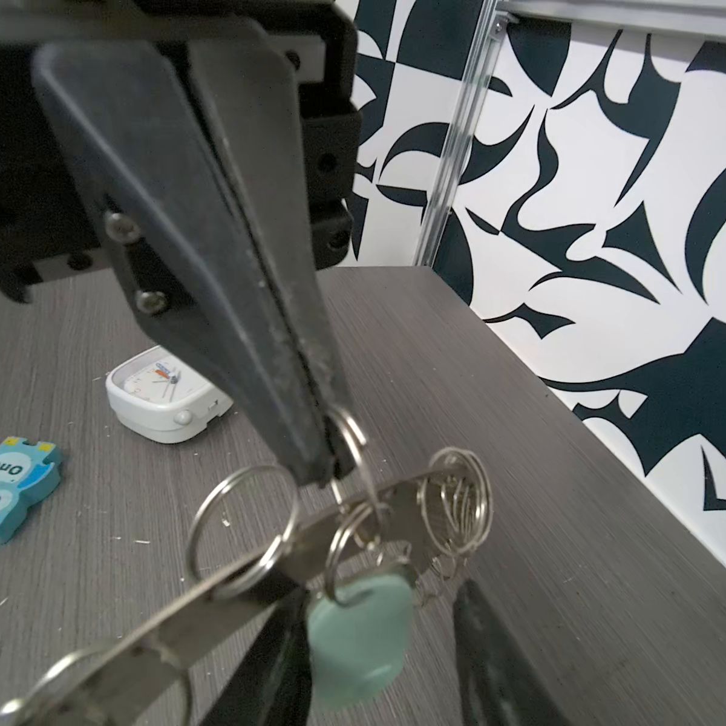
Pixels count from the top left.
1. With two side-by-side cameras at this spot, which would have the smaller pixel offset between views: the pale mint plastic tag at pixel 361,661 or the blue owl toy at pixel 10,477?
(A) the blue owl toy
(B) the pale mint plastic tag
(A) the blue owl toy
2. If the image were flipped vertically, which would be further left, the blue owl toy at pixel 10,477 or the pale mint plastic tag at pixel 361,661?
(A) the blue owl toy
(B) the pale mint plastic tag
(A) the blue owl toy
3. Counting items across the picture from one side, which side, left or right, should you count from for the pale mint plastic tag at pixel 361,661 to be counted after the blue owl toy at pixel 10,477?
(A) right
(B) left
(B) left
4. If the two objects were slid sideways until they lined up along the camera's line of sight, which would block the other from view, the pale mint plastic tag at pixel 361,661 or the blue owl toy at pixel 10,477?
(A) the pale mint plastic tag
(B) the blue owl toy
(A) the pale mint plastic tag
